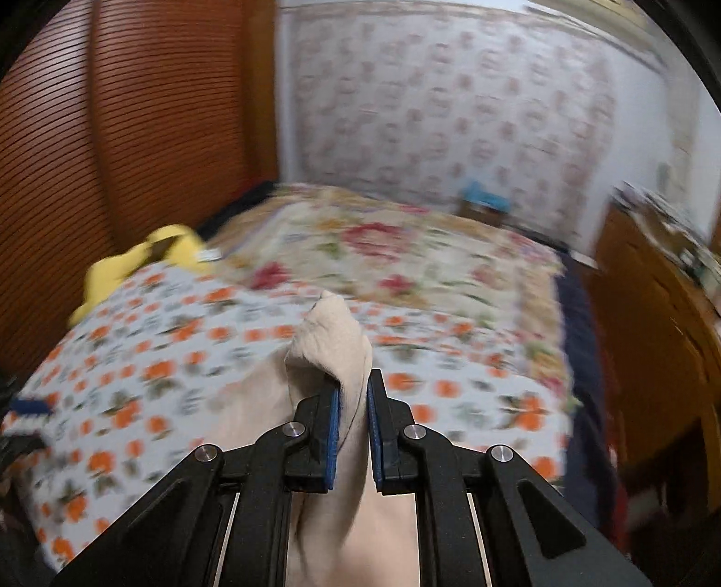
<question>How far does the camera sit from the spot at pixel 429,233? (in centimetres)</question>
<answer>About 113.2 centimeters.</answer>
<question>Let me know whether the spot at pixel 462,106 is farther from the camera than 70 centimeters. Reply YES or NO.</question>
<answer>YES.</answer>
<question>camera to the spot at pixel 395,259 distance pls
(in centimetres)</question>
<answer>About 97.3 centimeters.</answer>
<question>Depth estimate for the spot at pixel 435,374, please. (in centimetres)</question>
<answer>About 27.6 centimeters.</answer>
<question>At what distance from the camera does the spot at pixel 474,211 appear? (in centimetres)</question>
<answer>About 162.5 centimeters.</answer>
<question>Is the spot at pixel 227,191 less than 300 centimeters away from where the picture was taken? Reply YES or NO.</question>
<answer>YES.</answer>
